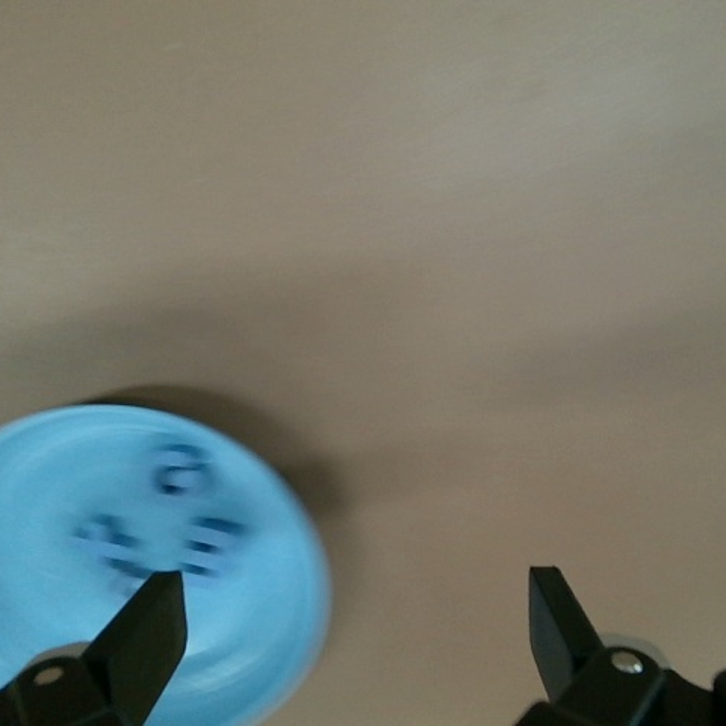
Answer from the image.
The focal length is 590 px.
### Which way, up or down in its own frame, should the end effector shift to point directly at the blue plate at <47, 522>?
down

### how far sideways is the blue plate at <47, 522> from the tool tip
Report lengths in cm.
left 16.6

